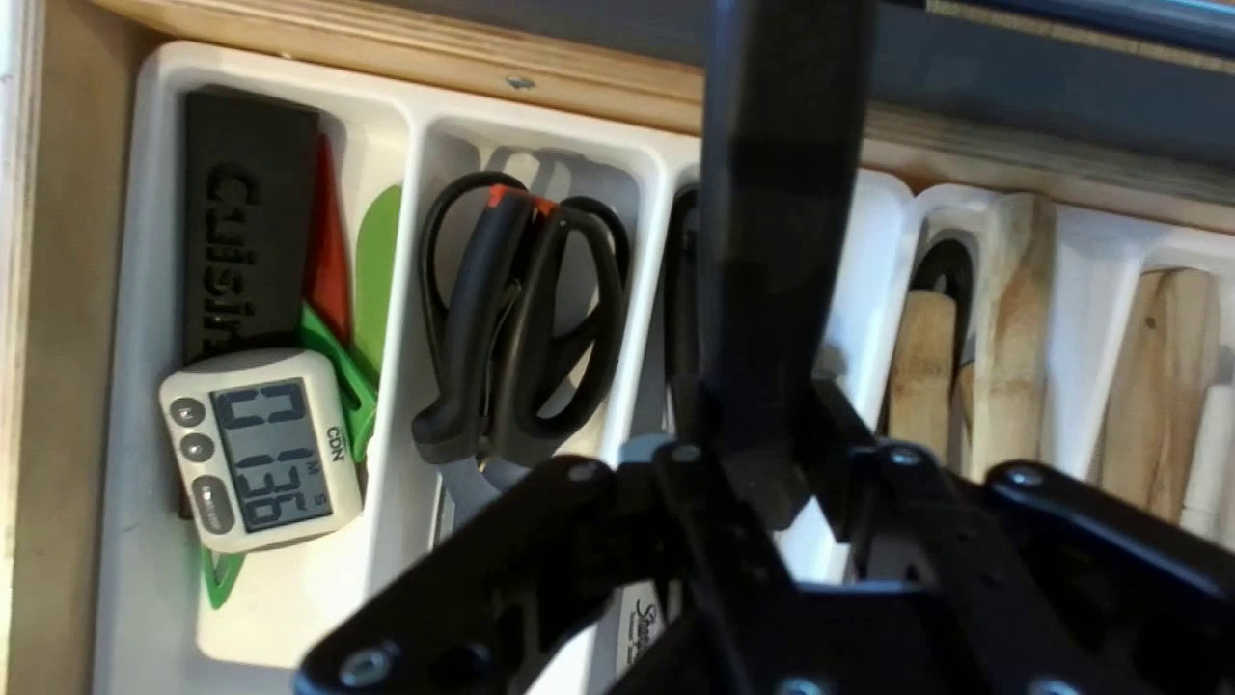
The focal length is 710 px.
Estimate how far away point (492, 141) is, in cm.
27.5
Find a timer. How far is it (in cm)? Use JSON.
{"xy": [251, 402], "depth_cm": 28.0}
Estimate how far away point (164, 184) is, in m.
0.259
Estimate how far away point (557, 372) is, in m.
0.298
